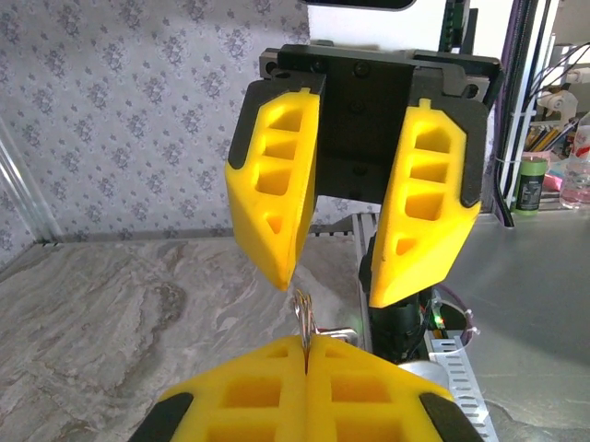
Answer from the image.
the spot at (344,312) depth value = 55 centimetres.
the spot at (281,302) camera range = 58 centimetres.
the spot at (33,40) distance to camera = 65 centimetres.
